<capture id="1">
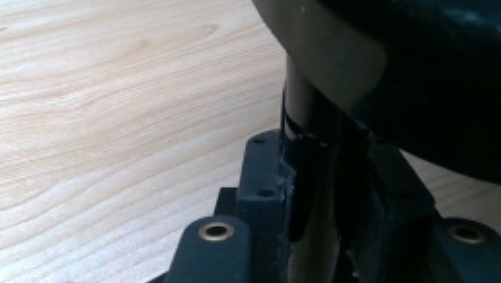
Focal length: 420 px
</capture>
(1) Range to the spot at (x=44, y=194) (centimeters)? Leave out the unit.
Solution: 17.0
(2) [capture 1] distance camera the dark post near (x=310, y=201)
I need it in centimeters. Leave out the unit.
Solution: 8.8
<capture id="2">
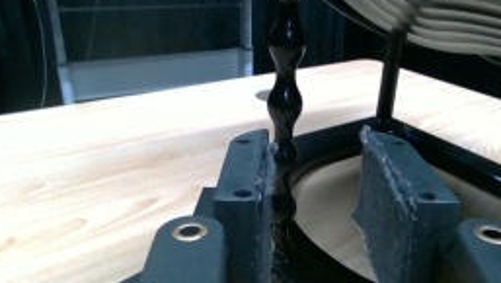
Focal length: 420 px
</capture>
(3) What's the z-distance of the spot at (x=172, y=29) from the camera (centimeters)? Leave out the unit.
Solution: 181.9
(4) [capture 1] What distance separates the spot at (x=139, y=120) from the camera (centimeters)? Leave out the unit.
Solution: 20.1
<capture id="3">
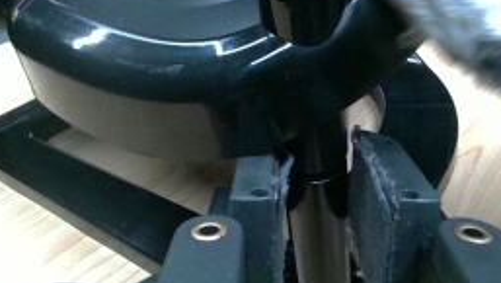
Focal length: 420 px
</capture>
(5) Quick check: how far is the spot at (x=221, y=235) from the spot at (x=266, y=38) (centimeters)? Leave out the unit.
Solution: 3.8
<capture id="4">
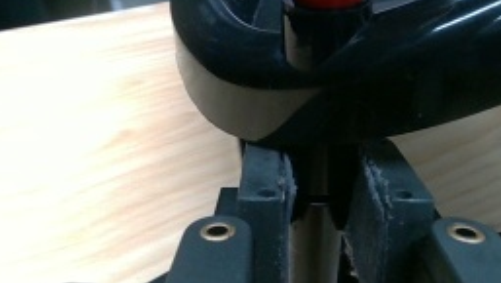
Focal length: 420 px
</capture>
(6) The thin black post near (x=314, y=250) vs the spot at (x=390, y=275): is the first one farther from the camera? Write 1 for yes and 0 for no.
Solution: 1
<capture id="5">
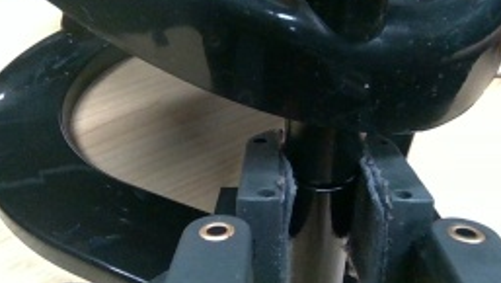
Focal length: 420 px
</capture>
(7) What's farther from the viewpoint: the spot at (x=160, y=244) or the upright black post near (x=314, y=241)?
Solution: spot at (x=160, y=244)
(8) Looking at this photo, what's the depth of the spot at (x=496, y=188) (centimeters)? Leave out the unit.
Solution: 18.9
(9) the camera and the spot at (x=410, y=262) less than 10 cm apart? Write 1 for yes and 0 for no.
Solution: 1
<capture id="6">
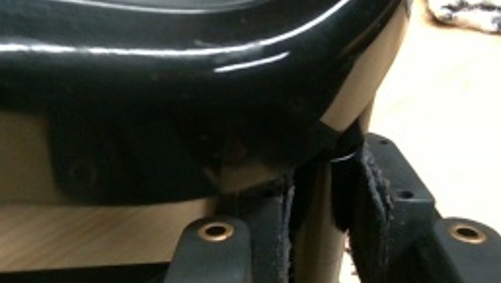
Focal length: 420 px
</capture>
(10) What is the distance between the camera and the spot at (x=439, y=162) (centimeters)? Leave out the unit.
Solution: 18.9
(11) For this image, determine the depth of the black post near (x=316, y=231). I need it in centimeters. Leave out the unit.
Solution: 9.0
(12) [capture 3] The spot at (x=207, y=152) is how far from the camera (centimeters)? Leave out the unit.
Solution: 9.0
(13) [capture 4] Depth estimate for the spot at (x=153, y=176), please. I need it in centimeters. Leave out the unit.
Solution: 22.6
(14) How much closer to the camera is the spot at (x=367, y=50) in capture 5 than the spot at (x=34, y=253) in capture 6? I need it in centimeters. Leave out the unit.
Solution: 9.0
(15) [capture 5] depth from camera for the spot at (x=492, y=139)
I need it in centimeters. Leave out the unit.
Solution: 21.7
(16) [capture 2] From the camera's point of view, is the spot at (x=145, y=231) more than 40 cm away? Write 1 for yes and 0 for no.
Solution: 0
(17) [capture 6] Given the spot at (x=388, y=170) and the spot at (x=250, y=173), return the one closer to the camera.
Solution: spot at (x=250, y=173)
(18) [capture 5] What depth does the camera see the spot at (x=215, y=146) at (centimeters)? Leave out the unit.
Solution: 21.9
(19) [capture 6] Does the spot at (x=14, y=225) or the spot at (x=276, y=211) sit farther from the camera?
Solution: spot at (x=14, y=225)
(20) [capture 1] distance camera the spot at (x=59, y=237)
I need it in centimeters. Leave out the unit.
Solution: 15.4
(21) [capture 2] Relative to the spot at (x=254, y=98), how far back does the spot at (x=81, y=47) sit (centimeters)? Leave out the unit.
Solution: 115.0
